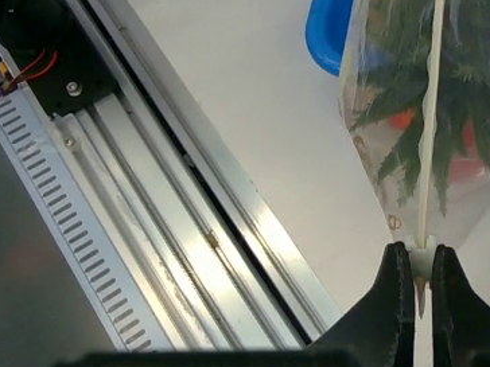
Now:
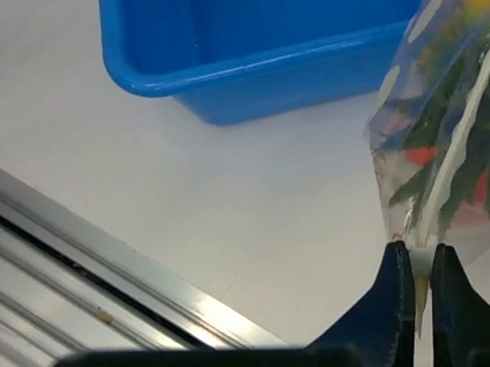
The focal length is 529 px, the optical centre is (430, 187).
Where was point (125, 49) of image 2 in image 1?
[328, 23]
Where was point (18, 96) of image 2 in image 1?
[213, 14]
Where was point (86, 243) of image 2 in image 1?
[221, 170]
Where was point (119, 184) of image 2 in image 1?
[266, 128]
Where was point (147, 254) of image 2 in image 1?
[267, 202]
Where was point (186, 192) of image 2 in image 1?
[320, 159]
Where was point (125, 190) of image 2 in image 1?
[270, 135]
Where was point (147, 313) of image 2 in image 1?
[248, 255]
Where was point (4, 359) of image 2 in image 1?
[123, 243]
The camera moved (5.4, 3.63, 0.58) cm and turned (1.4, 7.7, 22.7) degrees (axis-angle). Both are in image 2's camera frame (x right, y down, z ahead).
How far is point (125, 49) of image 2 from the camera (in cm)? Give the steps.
In image 1: (328, 23)
Lens distortion: small
With the camera's turn undone = (328, 23) rotated by (-1.4, -7.7, -22.7) degrees = (199, 98)
Parallax in x = 199 - 125 = 74 px
Pixels from centre = 199 - 430 = -231 px
Depth = (focal length * move right - pixels from centre * move ahead) / parallax = (529 * 5.4 - (-231) * 0.58) / 74 = (2856.6 - (-133.98)) / 74 = 2990.58 / 74 = 40.4 cm
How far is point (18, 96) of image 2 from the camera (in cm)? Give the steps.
In image 1: (213, 14)
Lens distortion: too large to triangulate
Depth by eye ≈ 51.0 cm
